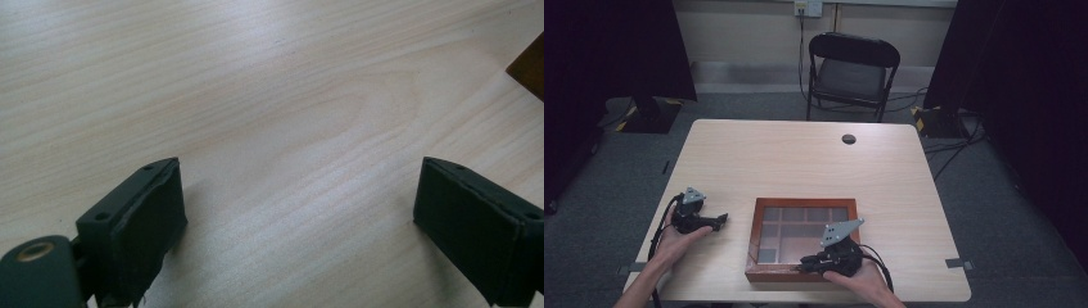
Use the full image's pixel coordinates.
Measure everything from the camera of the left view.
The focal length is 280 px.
Comparing the box at 529,66 and pixel 393,275, the more distant object is the box at 529,66.
Pixel 516,77 is more remote from the camera than pixel 338,268 by 4.0 centimetres.
Measured in 3D, the distance from the box at 529,66 to pixel 267,294 is 15.0 centimetres.
Between pixel 185,58 and pixel 267,294, the greater distance from the camera belongs to pixel 185,58.
In the real scene, pixel 176,294 and pixel 185,58 are separated by 10.6 centimetres, point to point.
